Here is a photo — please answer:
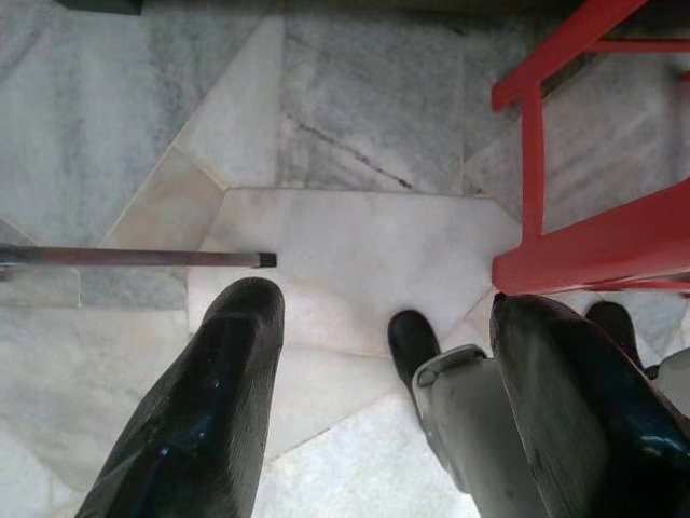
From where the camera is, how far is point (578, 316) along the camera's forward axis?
81 mm

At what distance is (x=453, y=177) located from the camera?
0.67 metres

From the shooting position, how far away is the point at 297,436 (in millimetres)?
658

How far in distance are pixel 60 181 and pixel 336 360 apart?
51.9 cm

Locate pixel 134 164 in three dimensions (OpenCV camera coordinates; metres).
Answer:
(-0.342, -0.146, 0.686)

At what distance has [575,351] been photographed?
71 mm

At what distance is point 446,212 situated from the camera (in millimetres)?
671

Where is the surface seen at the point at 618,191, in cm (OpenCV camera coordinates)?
(41.2, -10.1, 67.2)

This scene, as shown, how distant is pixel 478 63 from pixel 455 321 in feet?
1.32

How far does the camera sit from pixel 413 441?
65.5 centimetres

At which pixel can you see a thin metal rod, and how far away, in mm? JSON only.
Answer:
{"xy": [130, 258], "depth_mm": 493}

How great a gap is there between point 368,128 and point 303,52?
0.16 metres

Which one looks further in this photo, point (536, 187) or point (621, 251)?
point (536, 187)

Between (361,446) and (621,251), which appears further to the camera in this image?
(361,446)

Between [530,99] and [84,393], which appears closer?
[530,99]

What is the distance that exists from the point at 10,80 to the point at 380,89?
59.4 cm

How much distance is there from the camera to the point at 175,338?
0.67m

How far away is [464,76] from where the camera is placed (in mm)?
680
